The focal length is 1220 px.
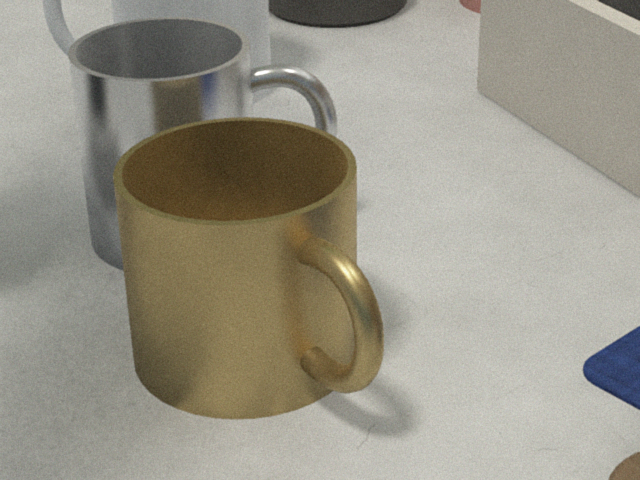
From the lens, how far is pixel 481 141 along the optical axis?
0.63 m

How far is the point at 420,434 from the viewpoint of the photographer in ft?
1.40

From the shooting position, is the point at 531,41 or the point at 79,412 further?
the point at 531,41

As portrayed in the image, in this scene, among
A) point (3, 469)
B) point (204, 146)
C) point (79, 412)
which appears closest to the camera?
point (3, 469)

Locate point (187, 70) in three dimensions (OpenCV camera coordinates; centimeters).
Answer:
(-6.0, -7.6, 55.2)

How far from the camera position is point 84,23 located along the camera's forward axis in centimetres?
80.1

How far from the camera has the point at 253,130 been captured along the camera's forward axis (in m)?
0.47

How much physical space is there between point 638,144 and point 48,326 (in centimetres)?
27.8

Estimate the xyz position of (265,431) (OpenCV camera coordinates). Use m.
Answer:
(-0.019, 0.067, 0.429)

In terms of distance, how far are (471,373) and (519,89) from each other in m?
0.24

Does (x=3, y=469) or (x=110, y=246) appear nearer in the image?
(x=3, y=469)

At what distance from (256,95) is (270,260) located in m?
0.29

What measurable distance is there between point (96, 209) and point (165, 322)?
0.11 metres

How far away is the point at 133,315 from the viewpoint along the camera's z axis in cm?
44.1

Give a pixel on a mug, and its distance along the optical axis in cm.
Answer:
(245,280), 40.7 cm

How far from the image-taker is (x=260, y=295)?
0.41m

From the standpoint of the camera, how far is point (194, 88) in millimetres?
484

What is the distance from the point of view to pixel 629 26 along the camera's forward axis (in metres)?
0.56
